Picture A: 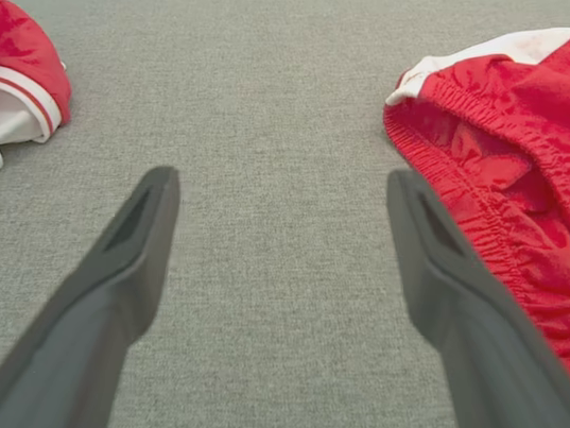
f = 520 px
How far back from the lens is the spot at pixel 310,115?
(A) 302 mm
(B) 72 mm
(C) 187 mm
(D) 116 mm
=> (A) 302 mm
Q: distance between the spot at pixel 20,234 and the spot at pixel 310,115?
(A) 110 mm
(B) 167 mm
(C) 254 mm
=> (B) 167 mm
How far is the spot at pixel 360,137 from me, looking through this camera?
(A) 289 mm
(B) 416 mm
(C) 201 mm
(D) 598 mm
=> (A) 289 mm
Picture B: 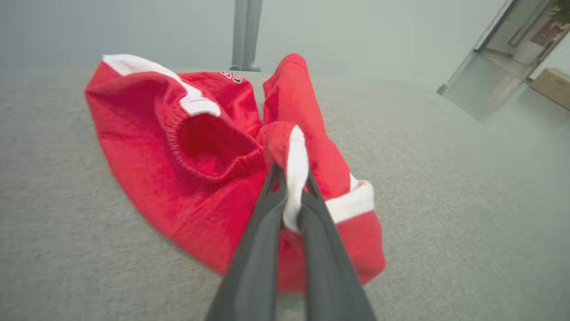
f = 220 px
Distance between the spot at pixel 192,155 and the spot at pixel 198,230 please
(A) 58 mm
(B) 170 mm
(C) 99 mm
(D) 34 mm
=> (A) 58 mm
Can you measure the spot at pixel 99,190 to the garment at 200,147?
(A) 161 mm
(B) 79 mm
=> (B) 79 mm
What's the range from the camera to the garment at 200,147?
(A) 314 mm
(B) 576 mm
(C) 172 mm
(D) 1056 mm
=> (C) 172 mm
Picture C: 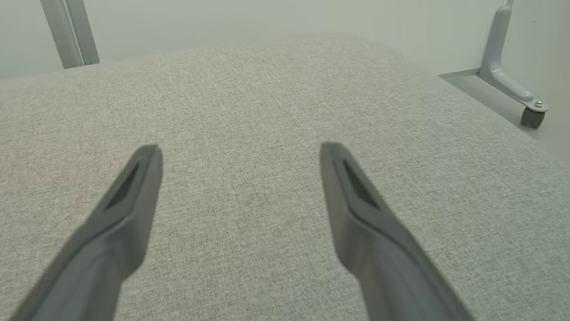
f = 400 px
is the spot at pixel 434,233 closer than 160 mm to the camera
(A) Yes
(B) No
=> (B) No
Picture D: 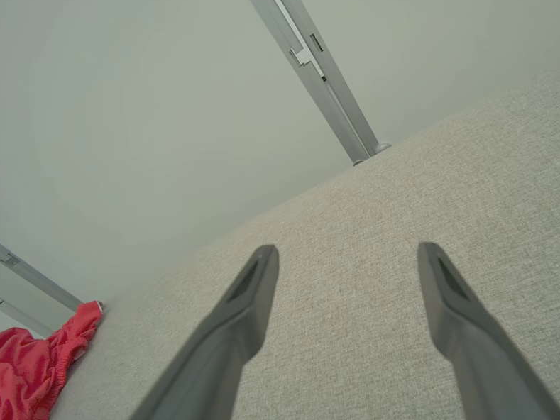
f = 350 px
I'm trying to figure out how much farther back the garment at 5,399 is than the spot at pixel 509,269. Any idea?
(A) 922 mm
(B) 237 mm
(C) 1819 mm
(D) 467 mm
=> (B) 237 mm
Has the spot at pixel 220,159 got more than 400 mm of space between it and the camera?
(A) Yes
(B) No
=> (A) Yes
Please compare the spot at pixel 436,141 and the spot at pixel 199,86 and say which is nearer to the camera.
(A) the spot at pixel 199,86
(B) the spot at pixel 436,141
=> (B) the spot at pixel 436,141
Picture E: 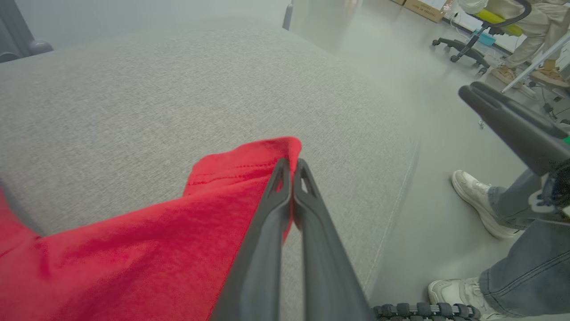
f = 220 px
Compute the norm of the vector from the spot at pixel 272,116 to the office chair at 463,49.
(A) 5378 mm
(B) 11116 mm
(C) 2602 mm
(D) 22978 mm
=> (C) 2602 mm
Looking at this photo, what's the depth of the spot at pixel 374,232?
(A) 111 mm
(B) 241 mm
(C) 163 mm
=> (B) 241 mm
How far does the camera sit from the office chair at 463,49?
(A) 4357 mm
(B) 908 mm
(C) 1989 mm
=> (C) 1989 mm
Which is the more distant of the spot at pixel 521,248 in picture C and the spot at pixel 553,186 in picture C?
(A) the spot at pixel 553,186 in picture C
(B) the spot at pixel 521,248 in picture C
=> (A) the spot at pixel 553,186 in picture C
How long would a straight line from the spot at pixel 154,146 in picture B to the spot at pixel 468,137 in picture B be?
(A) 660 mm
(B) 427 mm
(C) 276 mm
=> (B) 427 mm
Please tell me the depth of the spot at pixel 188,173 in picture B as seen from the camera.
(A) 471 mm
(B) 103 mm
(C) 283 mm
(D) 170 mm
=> (D) 170 mm
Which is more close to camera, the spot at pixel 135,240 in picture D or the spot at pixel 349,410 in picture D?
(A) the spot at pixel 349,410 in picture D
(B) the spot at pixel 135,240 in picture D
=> (A) the spot at pixel 349,410 in picture D
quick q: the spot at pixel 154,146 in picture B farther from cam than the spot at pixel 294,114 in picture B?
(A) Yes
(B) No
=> (A) Yes
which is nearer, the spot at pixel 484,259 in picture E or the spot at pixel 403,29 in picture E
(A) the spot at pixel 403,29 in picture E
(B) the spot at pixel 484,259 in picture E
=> (B) the spot at pixel 484,259 in picture E
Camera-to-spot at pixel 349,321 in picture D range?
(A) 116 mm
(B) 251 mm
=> (B) 251 mm
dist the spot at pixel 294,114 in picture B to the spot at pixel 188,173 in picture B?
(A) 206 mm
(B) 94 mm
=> (B) 94 mm
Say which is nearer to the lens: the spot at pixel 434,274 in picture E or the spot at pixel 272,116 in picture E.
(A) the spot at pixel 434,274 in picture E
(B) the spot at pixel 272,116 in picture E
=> (B) the spot at pixel 272,116 in picture E
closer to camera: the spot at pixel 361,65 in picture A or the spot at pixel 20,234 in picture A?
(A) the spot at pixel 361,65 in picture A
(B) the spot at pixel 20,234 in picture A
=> (B) the spot at pixel 20,234 in picture A
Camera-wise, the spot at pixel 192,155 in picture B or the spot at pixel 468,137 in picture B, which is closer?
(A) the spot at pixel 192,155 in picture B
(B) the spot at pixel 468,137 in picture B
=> (A) the spot at pixel 192,155 in picture B
